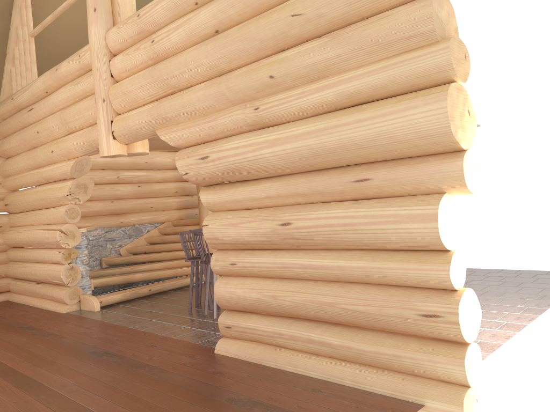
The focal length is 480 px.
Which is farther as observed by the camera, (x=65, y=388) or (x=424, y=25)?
(x=65, y=388)

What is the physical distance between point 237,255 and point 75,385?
2106 mm

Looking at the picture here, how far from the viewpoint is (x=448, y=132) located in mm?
3510

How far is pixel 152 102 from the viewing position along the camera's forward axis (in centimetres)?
656

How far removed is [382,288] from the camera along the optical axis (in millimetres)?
4080

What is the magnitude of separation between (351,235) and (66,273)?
253 inches

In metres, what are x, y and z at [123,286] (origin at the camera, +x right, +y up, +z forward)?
(-3.47, -1.84, 10.94)

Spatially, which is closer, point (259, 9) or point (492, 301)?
point (259, 9)

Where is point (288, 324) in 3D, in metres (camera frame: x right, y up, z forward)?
(0.14, -1.21, 4.85)

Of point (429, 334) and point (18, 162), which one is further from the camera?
point (18, 162)

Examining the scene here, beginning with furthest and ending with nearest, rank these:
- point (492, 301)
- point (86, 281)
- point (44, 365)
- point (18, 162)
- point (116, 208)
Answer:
point (116, 208) > point (18, 162) > point (86, 281) > point (492, 301) > point (44, 365)

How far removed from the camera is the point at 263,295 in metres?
4.96

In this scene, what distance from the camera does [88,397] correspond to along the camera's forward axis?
14.7ft

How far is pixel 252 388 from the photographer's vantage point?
4342 mm

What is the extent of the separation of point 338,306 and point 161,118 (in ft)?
11.3

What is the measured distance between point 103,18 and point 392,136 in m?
5.30

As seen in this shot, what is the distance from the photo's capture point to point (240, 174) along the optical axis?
5.20 metres

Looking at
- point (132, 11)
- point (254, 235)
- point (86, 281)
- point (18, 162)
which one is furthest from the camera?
point (18, 162)

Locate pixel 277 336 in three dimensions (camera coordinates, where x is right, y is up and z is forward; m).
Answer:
(0.02, -1.35, 4.91)

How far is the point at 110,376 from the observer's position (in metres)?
5.02

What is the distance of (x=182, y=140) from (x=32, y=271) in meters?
5.73

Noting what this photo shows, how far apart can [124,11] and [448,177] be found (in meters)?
5.92

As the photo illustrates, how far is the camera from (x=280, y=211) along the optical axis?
4.82 m
